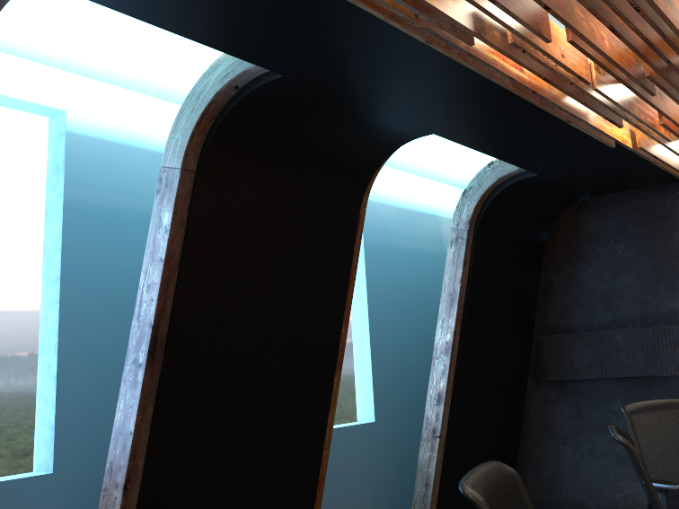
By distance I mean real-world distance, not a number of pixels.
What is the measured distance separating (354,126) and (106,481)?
2461 mm

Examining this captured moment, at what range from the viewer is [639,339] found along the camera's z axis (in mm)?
7567

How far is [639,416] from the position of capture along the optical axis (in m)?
5.02

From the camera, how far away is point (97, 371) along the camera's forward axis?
5151 mm

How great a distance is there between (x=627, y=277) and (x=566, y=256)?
0.65 m

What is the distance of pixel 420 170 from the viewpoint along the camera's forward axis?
8.47 metres

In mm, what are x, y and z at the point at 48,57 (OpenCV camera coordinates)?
(-1846, -1252, 4924)

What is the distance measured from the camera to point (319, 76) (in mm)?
4081

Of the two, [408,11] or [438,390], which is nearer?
[408,11]

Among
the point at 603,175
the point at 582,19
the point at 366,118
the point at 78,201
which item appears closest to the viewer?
the point at 582,19

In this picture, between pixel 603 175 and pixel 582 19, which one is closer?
pixel 582 19

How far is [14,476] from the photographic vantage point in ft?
15.7

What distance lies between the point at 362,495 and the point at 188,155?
13.2ft

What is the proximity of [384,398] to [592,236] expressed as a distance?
2619mm

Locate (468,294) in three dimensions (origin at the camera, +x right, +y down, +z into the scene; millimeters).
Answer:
(1136, 348, 7009)

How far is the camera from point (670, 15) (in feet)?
10.8

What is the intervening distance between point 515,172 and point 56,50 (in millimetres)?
3849

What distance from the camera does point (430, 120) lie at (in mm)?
4960

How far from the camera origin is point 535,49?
368 cm

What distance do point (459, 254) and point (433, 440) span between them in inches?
63.0

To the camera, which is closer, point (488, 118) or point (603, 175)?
point (488, 118)

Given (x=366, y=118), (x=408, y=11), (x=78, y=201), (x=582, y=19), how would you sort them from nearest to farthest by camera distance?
(x=408, y=11) → (x=582, y=19) → (x=366, y=118) → (x=78, y=201)

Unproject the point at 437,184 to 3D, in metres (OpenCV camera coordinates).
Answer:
(1.14, -0.81, 9.06)
